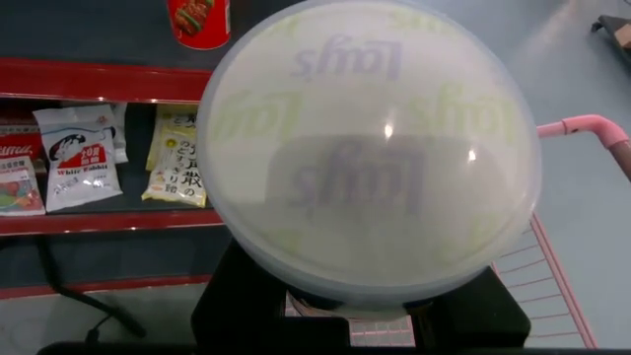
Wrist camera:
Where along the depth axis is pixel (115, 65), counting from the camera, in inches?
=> Around 13.7 in.
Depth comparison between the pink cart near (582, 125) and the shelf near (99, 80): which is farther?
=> The pink cart, by depth.
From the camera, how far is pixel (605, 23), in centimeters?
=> Maybe 213.1 cm.
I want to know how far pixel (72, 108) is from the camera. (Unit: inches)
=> It's 27.0 in away.
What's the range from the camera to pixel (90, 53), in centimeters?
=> Maybe 34.4 cm.
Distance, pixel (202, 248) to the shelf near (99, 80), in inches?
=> About 30.5 in.
